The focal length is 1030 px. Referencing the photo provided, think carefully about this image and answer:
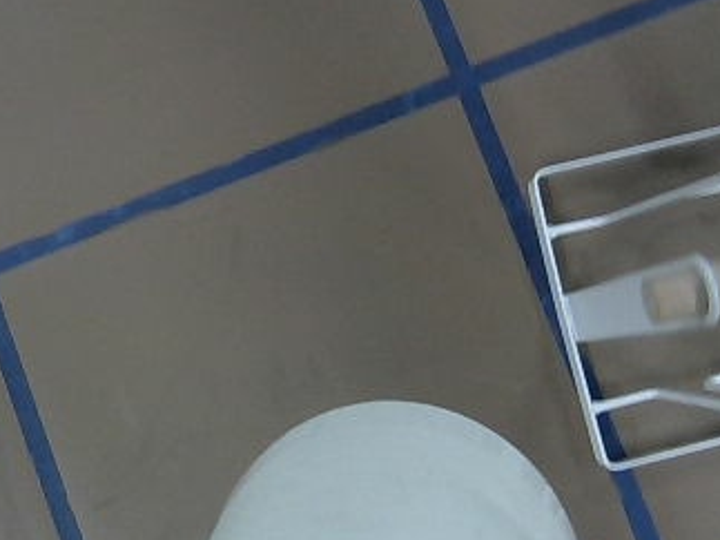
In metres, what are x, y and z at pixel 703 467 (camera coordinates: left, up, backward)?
(-0.150, -0.086, -0.456)

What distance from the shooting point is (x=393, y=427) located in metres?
0.171

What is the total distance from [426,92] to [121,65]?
14.0 cm

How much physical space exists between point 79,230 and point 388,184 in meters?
0.142

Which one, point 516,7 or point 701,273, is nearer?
point 701,273

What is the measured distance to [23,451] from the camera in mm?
455

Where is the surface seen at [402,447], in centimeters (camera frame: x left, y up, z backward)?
(-0.7, -2.8, -16.4)

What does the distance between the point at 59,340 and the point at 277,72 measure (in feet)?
0.515

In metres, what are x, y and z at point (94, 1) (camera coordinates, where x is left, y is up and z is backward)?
(0.122, 0.124, -0.475)

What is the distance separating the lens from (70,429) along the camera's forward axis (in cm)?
45.6

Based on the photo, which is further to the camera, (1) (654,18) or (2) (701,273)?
(1) (654,18)

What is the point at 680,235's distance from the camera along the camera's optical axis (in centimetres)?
46.7

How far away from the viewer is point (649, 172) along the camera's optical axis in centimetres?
46.9

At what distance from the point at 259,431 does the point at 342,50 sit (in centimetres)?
17.6

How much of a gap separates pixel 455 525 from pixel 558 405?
1.072 ft

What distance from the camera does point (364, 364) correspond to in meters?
0.460

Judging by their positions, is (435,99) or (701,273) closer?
(701,273)

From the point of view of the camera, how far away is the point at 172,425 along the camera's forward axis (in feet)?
1.497

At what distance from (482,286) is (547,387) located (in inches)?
2.07

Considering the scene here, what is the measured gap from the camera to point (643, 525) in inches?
17.85

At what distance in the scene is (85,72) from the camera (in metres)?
0.472
